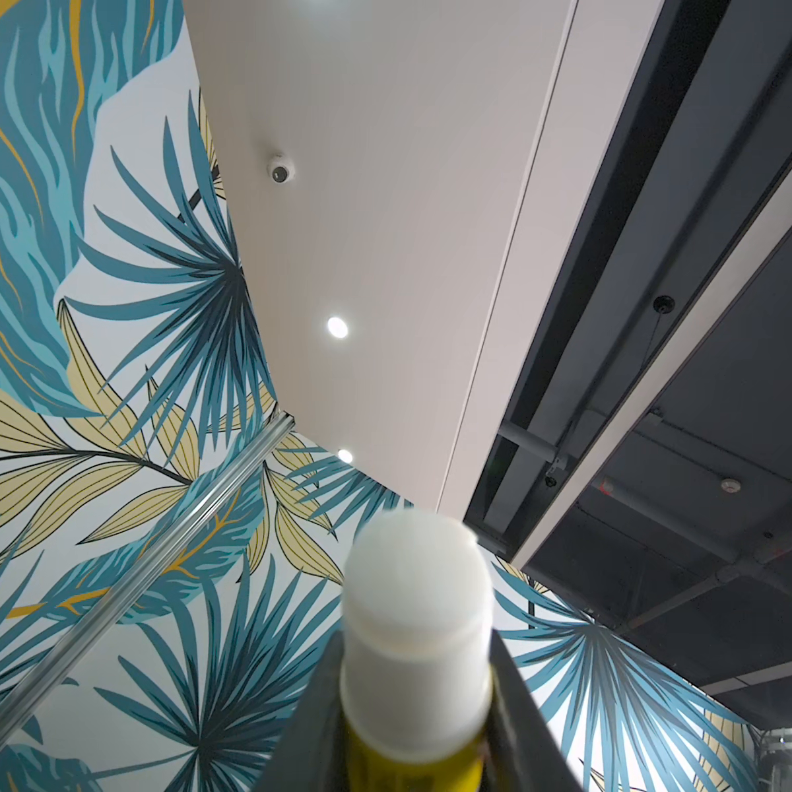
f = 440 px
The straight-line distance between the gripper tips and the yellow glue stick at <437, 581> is 1.6 inches.
